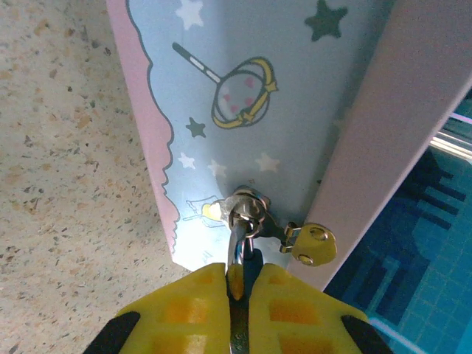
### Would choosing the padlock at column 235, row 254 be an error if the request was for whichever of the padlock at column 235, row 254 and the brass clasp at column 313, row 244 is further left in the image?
no

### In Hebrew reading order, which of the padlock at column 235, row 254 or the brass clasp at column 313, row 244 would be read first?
the brass clasp

